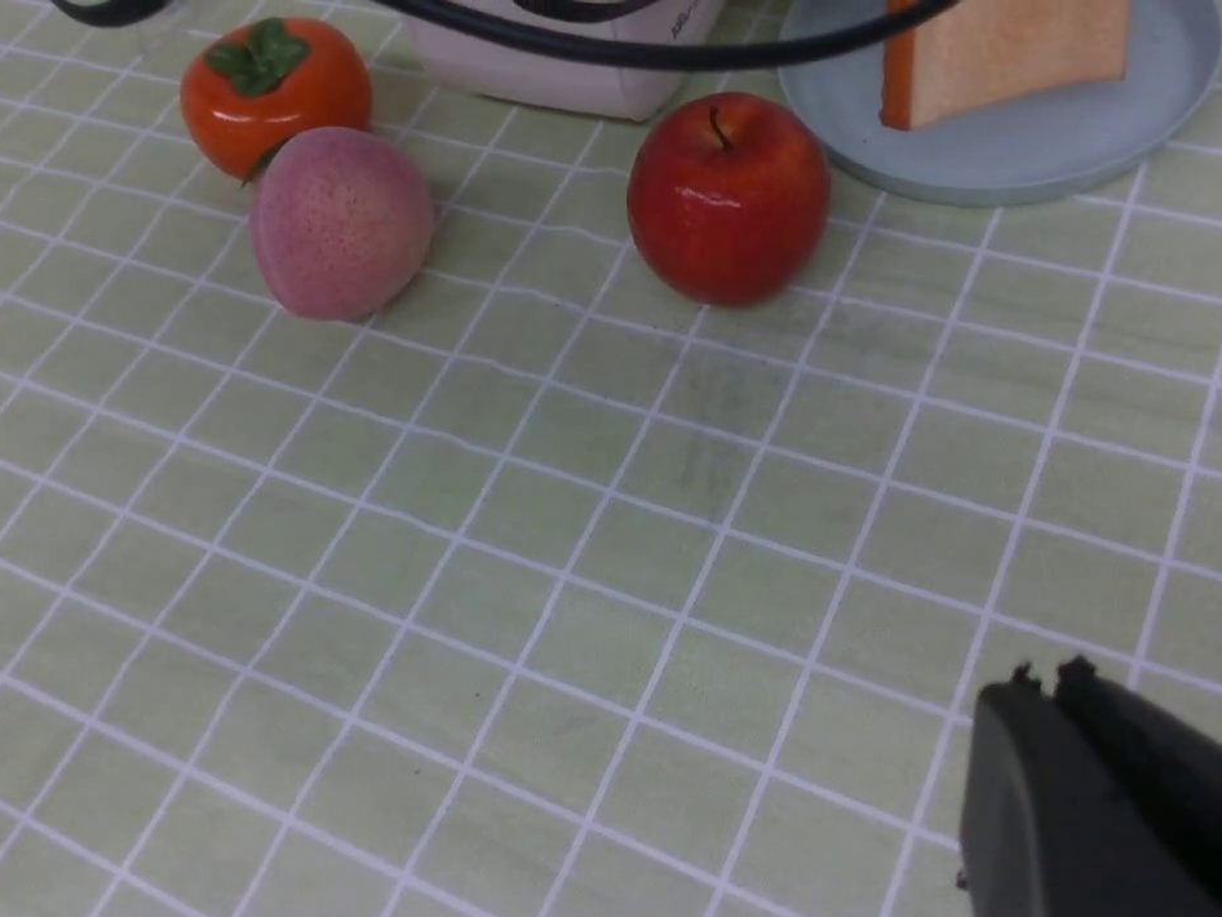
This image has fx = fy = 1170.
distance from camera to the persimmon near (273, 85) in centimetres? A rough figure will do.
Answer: 54 cm
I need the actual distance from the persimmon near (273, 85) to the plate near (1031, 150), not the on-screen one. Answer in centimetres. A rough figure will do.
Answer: 34 cm
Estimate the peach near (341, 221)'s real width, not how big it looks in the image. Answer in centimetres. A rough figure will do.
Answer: 8 cm
